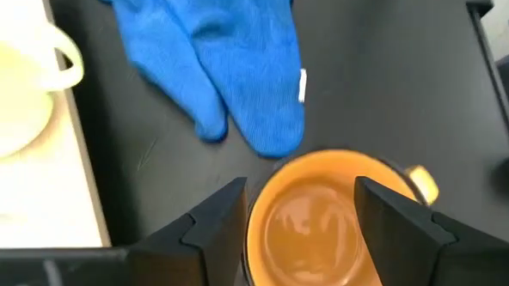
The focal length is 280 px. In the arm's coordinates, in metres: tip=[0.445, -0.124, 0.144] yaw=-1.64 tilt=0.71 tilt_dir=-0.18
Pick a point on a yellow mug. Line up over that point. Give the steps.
Yellow mug: pixel (29, 80)
Going straight down, the gripper lands at: (282, 213)
Offset right in the picture ≈ -0.183 m
Offset up in the picture ≈ 0.091 m
Picture right, in the arm's axes = (cos(yaw), sin(yaw)) = (cos(-1.64), sin(-1.64)) = (-0.069, -0.998)
Picture up, in the arm's axes = (-sin(yaw), cos(yaw)) = (0.998, -0.069)
Move = offset right · picture right + offset up · picture up = -0.183 · (-0.069, -0.998) + 0.091 · (0.998, -0.069) = (0.103, 0.176) m
New position = tip + move = (0.445, -0.124) + (0.103, 0.176) = (0.548, 0.052) m
Distance to move = √(0.103² + 0.176²) = 0.204 m
Lined up before the move (within 0.02 m)? 0.204 ≥ 0.02, so no
